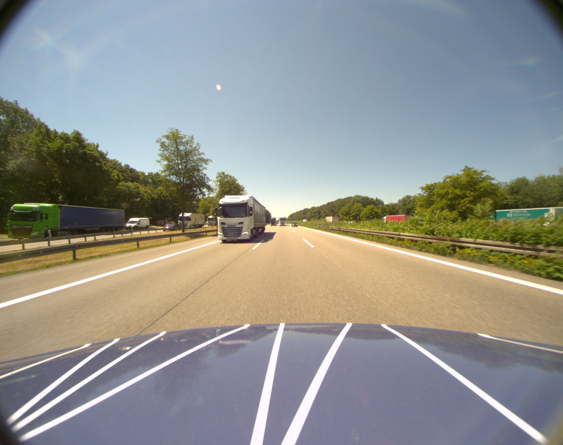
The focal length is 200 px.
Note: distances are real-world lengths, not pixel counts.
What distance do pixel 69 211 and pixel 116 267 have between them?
2547 centimetres

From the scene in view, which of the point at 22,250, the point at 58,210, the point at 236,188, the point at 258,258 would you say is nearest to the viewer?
the point at 258,258

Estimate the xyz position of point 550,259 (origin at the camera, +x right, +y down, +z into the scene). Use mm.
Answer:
(6834, 885, 5049)

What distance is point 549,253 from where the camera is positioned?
5021 millimetres

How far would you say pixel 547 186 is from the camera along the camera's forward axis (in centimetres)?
5973

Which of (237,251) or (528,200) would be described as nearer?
(237,251)

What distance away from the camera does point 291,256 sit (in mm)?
9328

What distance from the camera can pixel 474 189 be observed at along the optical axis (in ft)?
105

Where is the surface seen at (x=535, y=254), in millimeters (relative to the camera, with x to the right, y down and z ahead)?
(6882, 817, 5388)

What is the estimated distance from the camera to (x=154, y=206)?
63.3 m

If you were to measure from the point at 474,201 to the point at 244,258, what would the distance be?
4201 cm

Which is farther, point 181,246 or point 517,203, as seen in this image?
point 517,203

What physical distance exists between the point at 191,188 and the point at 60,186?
1158 inches

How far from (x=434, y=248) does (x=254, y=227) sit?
44.5 feet

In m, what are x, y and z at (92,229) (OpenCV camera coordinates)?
(-27.45, 0.62, 28.58)

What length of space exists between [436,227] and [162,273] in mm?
11811

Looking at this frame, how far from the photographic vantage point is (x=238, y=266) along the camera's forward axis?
7.63 meters

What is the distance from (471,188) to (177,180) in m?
45.4

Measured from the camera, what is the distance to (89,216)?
27.6 m

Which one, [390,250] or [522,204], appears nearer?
[390,250]

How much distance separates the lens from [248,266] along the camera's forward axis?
7481 millimetres

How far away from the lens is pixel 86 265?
8553 mm

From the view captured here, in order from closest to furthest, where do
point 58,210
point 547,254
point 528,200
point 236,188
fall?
point 547,254 → point 58,210 → point 236,188 → point 528,200
